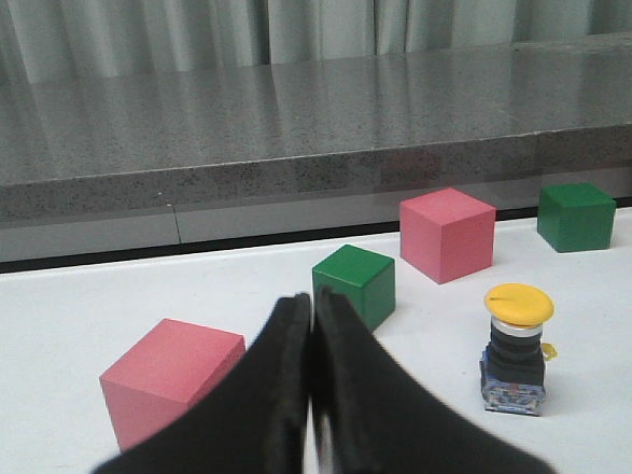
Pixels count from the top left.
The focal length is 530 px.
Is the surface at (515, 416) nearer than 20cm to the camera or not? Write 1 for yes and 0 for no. 0
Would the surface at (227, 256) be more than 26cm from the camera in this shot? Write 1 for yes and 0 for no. 1
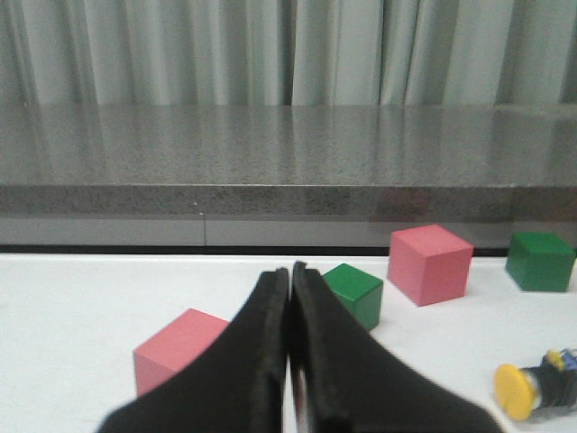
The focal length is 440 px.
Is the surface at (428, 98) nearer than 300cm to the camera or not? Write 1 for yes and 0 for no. 1
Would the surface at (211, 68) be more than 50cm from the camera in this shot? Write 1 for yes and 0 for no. 1
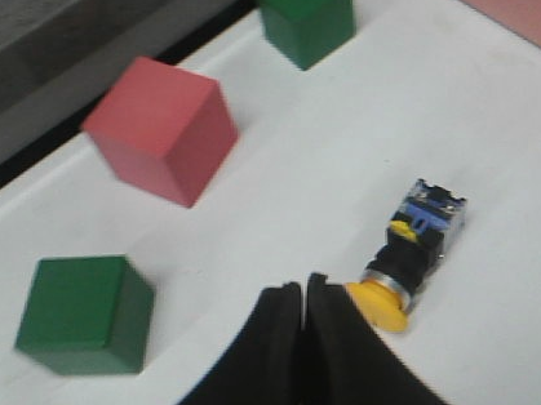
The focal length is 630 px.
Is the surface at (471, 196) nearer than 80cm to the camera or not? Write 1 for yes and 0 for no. 1
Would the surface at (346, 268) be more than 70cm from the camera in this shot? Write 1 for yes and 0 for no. 0
